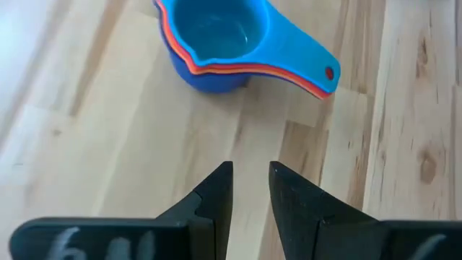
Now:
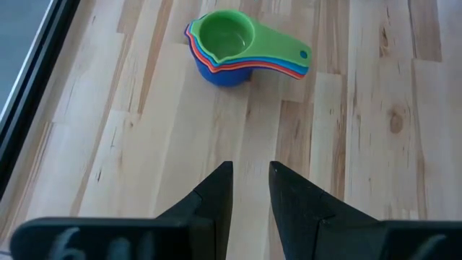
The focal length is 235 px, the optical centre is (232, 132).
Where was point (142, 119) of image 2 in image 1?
[76, 125]
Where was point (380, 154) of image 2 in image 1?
[405, 211]
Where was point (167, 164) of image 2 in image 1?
[107, 201]
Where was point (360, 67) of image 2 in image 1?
[391, 88]
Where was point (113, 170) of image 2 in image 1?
[16, 205]
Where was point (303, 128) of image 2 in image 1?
[311, 164]
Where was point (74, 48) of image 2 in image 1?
out of view
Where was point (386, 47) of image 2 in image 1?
[425, 64]
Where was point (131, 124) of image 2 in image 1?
[57, 131]
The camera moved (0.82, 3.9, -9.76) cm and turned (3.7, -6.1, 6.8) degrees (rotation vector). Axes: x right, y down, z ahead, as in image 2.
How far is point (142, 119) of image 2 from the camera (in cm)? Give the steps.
Same point in image 1: (76, 125)
Lens distortion: small
Corrected for the turn = (76, 125) rotated by (-3.7, 6.1, -6.8) degrees = (111, 156)
Parallax in y = 156 - 119 = 37 px
Pixels from centre = 156 - 132 = 24 px
Depth = (focal length * move down - pixels from centre * move ahead) / parallax = (235 * 3.9 - 24 * (-9.76)) / 37 = (916.5 - (-234.24)) / 37 = 1150.74 / 37 = 31.1 cm
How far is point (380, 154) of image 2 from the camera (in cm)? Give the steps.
Same point in image 1: (405, 211)
Lens distortion: small
Corrected for the turn = (405, 211) rotated by (-3.7, 6.1, -6.8) degrees = (462, 211)
Parallax in x = 462 - 380 = 82 px
Pixels from centre = 462 - 232 = 230 px
Depth = (focal length * move right - pixels from centre * move ahead) / parallax = (235 * 0.82 - 230 * (-9.76)) / 82 = (192.7 - (-2244.8)) / 82 = 2437.5 / 82 = 29.7 cm
